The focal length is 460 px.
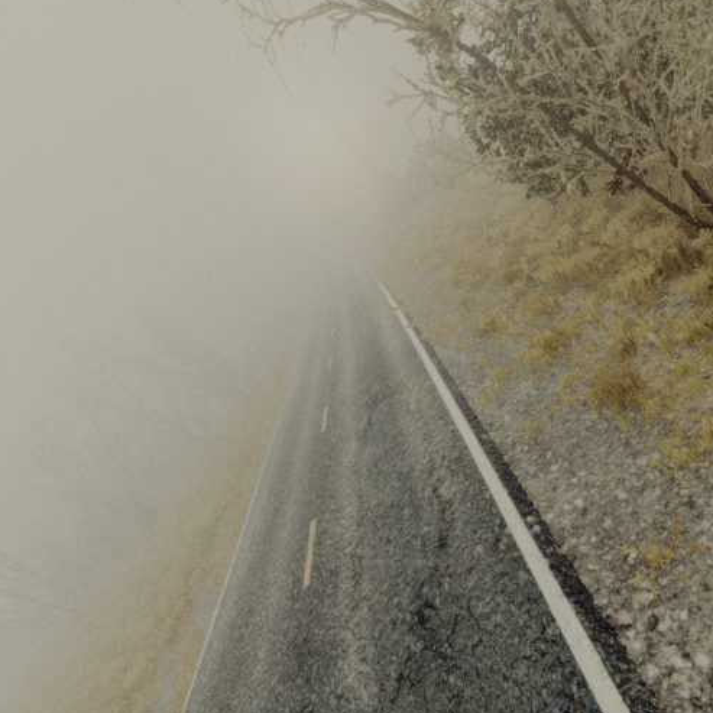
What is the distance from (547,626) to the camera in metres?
3.72

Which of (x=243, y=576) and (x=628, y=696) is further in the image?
(x=243, y=576)

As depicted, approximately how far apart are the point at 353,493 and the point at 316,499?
1.64 m

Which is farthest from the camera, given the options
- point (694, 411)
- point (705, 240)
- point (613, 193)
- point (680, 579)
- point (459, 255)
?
point (459, 255)

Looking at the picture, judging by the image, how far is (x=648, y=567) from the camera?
11.6ft

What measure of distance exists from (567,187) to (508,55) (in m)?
2.22

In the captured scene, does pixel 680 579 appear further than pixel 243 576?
No

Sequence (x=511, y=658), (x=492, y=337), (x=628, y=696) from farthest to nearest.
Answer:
(x=492, y=337) → (x=511, y=658) → (x=628, y=696)

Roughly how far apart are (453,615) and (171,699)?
8246 mm

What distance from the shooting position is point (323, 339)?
26402 millimetres

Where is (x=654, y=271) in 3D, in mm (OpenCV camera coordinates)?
(3944, -1120, 5892)

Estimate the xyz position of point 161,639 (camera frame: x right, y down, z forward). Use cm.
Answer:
(-496, 728, 1196)

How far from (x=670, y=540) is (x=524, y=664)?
5.18 feet

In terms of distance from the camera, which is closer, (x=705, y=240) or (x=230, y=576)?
(x=705, y=240)

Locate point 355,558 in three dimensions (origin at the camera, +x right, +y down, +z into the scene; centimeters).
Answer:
(-1, 306, 686)

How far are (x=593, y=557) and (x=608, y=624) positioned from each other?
0.62 m

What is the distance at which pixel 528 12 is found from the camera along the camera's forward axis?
7.04m

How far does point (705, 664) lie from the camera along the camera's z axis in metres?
2.81

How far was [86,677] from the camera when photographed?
16280 millimetres

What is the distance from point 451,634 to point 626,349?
12.5 ft

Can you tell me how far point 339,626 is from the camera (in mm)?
5985

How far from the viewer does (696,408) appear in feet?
13.7

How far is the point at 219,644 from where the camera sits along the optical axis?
898 centimetres
